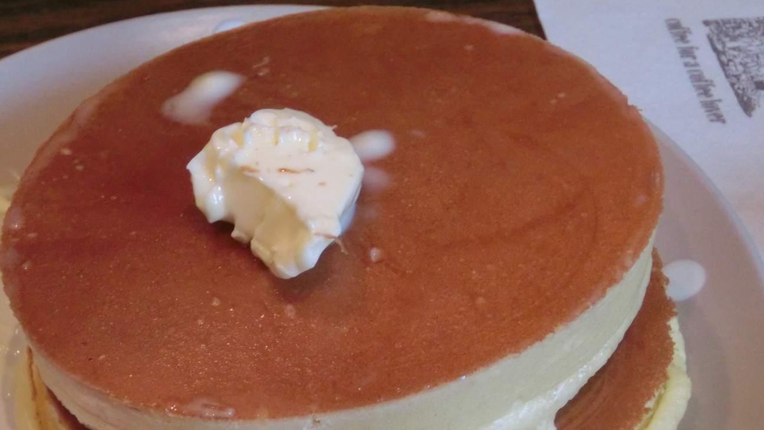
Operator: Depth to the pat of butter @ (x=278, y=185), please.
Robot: 22.5 centimeters
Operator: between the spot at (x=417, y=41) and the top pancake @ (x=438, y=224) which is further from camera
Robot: the spot at (x=417, y=41)
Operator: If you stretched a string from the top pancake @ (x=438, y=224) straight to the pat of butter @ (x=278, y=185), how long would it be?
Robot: 3.1 centimeters
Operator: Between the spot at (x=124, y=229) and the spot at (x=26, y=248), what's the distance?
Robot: 2.0 centimeters
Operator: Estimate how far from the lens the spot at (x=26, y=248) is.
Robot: 24.3 centimeters
